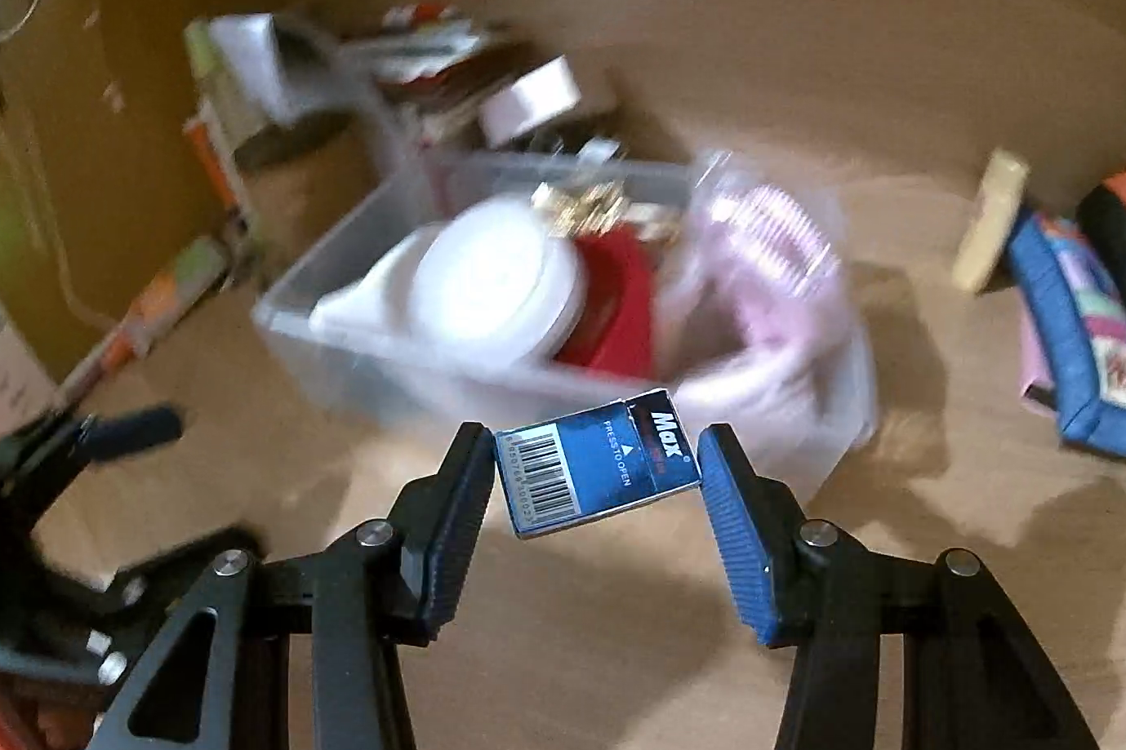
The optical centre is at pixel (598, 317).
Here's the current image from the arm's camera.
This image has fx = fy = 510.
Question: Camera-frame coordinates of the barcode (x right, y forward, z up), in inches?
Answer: [-0.4, 4.2, -1.6]

